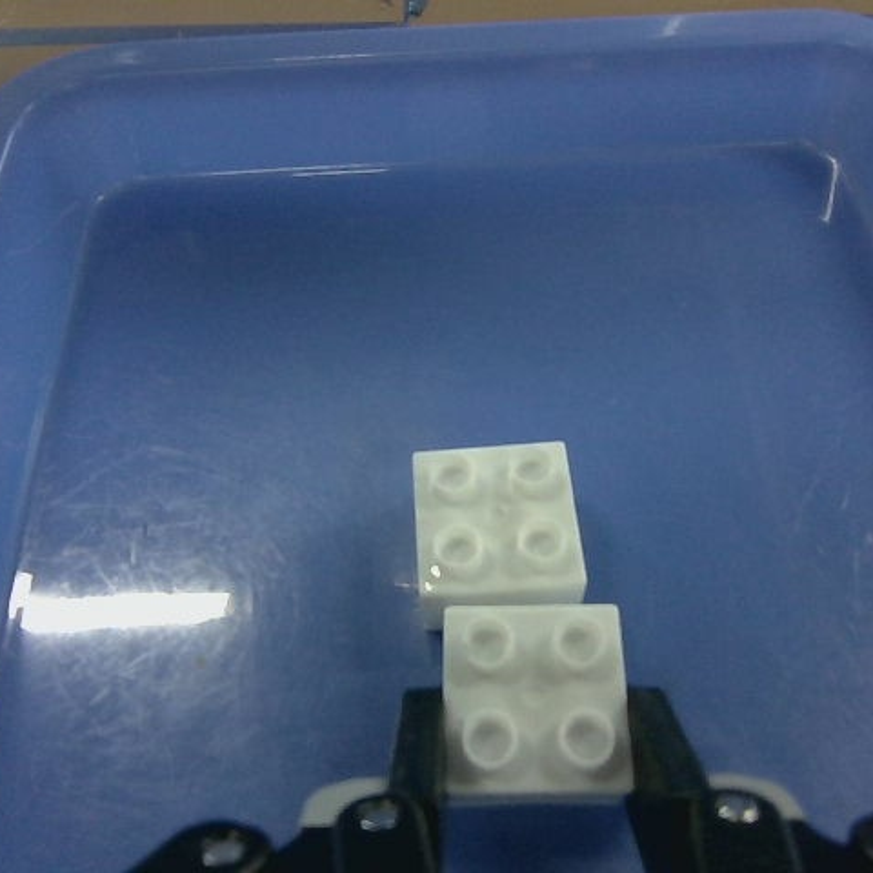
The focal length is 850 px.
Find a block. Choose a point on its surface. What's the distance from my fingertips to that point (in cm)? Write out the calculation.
Where the fingertips would meet: at (533, 741), depth ≈ 16.0 cm
Block: at (533, 673), depth ≈ 14.7 cm
Forward = object depth - fingertip depth = 14.7 - 16.0 = -1.3 cm
Right of the fingertips ≈ -0.1 cm
Down from the fingertips ≈ -1.6 cm
Distance = √(forward² + right² + down²) = √((-1.3)² + (-0.1)² + (-1.6)²) = 2.1 cm
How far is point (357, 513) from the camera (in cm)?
19.1
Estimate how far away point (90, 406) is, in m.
0.207
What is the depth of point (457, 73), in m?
0.235
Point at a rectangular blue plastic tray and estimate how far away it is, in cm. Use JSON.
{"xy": [728, 253], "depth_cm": 23.2}
